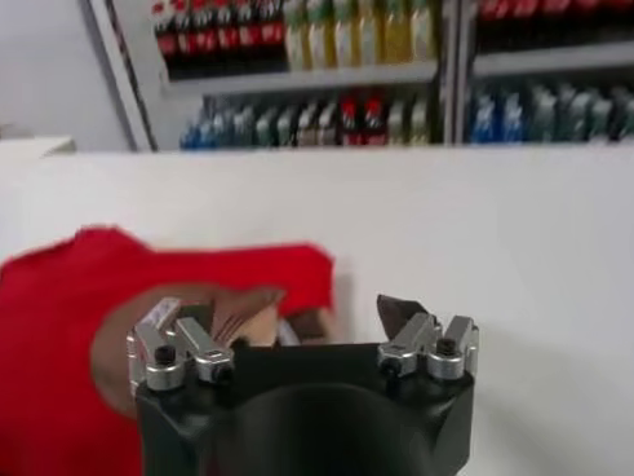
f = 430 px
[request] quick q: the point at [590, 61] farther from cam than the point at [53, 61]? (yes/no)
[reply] No
